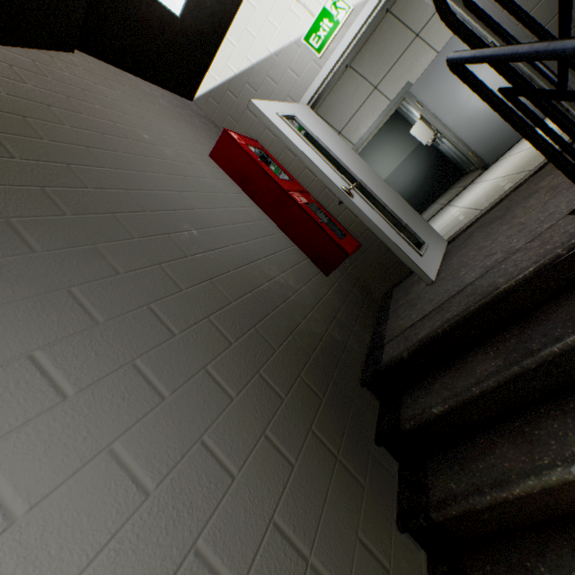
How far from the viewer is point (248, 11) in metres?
3.09

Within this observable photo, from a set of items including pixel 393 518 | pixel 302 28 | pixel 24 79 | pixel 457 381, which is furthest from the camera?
pixel 302 28

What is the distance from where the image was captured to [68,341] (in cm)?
86

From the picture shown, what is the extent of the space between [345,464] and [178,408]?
78cm

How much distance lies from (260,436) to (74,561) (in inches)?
23.1

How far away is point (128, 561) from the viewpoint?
641 millimetres

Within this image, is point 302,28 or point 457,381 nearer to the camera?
point 457,381

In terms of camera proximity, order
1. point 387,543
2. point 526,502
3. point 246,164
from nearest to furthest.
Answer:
1. point 526,502
2. point 387,543
3. point 246,164

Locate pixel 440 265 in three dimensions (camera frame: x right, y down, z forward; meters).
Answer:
(1.31, -0.19, 2.46)

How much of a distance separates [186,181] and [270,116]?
937 mm

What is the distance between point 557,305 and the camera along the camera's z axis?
1235mm

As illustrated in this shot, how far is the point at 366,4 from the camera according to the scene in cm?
270

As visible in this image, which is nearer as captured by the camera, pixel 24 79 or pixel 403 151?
pixel 24 79

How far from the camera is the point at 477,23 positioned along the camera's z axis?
240cm

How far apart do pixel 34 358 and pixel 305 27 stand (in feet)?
12.1

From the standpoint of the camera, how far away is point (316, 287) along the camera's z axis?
90.0 inches

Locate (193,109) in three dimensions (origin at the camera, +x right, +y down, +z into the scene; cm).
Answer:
(-112, -213, 344)

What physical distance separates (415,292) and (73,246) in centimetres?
229

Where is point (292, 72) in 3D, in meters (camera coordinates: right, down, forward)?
(0.05, -2.31, 3.09)

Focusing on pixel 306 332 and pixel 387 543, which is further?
pixel 306 332

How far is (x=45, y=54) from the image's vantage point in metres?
1.96

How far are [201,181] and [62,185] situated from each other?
1.07 metres

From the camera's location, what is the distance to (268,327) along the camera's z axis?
1538mm
